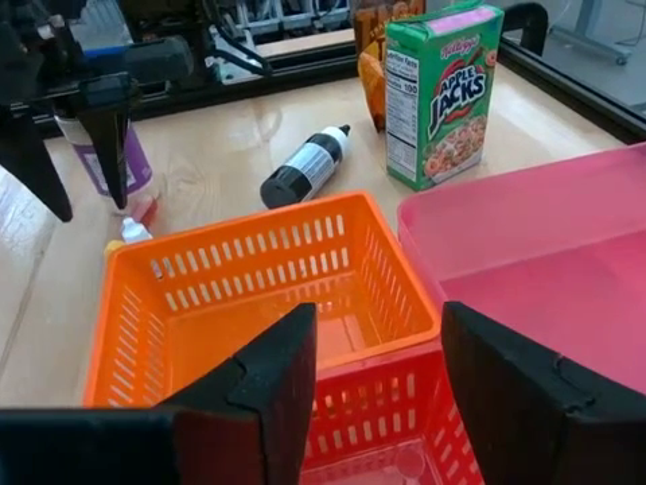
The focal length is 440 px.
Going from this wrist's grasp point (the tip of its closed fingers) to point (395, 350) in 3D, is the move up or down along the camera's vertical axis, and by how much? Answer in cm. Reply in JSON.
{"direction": "down", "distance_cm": 2.5}

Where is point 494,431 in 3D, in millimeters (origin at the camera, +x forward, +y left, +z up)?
(77, -31, -34)

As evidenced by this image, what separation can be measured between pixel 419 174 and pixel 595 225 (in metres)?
0.126

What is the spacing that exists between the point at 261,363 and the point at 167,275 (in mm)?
207

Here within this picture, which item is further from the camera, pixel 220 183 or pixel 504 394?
pixel 220 183

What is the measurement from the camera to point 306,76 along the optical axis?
52.3 cm

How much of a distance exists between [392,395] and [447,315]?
0.318 feet

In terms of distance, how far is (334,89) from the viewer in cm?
51.5

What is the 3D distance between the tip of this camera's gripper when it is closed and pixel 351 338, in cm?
14.9

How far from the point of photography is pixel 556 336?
0.238 metres

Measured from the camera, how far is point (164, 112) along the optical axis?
1.680 ft

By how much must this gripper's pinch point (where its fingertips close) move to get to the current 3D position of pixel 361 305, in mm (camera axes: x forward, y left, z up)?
(161, -10, -19)

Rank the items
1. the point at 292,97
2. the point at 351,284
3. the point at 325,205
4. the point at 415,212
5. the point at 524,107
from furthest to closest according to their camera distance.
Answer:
1. the point at 292,97
2. the point at 524,107
3. the point at 351,284
4. the point at 325,205
5. the point at 415,212

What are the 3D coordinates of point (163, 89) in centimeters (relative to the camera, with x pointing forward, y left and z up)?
(51.9, 18.7, 18.0)

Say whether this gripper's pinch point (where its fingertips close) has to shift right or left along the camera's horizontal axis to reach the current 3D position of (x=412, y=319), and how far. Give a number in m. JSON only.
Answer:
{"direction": "right", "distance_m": 0.028}

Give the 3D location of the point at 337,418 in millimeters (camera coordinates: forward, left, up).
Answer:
(187, -6, -76)

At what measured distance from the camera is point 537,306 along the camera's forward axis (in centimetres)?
25.4

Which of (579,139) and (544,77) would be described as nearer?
(579,139)

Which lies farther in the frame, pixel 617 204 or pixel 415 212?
pixel 617 204

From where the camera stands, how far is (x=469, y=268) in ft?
0.905

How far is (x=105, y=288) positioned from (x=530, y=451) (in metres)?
0.213

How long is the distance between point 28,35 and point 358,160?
25.3 centimetres

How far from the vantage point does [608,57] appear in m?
2.389

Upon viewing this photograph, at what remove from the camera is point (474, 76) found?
311mm

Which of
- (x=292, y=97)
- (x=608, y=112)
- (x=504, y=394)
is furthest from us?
(x=292, y=97)

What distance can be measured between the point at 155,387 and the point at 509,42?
52.4 centimetres

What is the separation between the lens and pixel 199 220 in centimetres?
35.7
